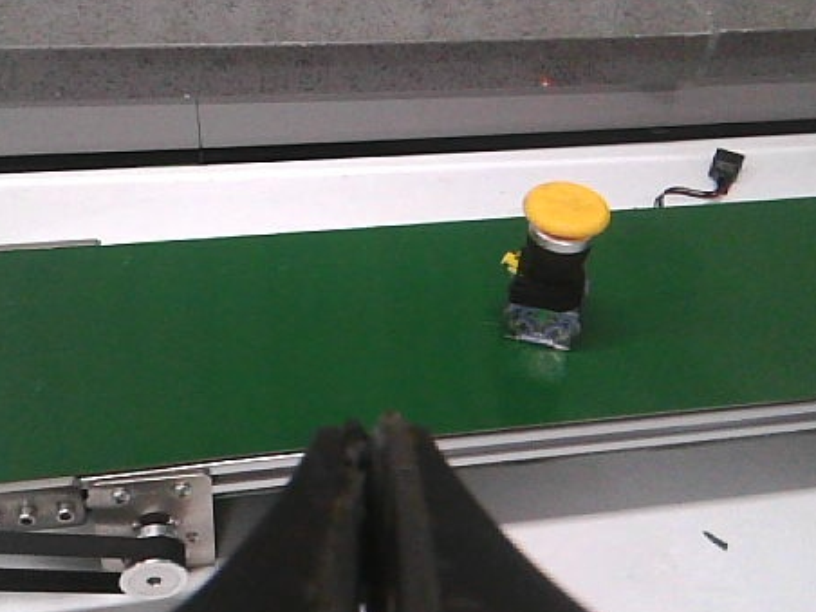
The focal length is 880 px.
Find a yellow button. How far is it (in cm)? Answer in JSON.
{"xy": [569, 212], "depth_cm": 40.0}
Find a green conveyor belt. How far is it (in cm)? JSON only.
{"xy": [100, 358], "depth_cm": 40.8}
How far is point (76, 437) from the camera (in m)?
0.37
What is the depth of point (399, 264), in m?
0.47
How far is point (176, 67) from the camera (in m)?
0.59
